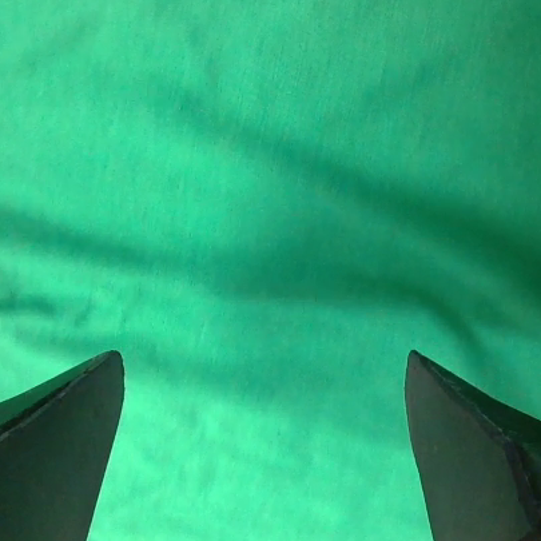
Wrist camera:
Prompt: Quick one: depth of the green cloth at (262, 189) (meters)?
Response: 0.162

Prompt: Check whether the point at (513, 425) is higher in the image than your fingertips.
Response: no

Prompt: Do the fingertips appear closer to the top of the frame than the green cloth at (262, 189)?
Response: no

